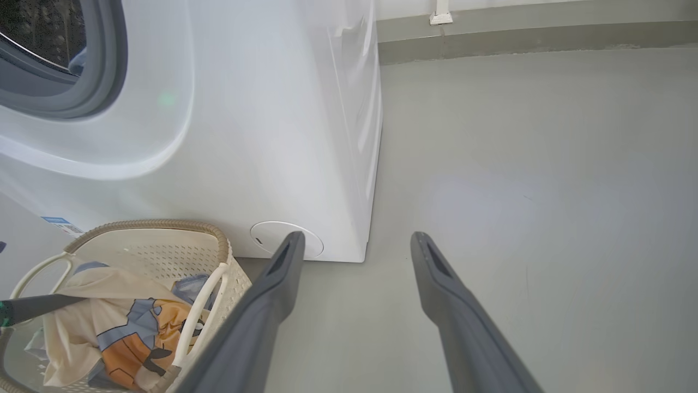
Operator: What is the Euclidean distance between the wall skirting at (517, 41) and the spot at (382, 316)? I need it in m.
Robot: 0.859 m.
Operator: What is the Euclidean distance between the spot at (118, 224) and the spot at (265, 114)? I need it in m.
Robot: 0.340 m.
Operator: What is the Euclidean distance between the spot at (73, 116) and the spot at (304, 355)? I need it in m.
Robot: 0.399 m.
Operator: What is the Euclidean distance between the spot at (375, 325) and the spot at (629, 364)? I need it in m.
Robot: 0.302 m.
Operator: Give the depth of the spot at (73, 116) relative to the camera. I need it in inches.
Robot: 11.0 in.
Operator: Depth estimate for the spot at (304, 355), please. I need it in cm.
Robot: 36.1 cm.
